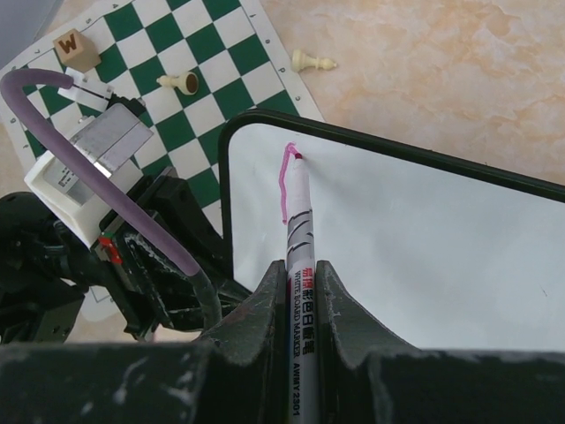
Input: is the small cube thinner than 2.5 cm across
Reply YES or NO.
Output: NO
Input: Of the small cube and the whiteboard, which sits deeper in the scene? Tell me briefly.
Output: The small cube is further.
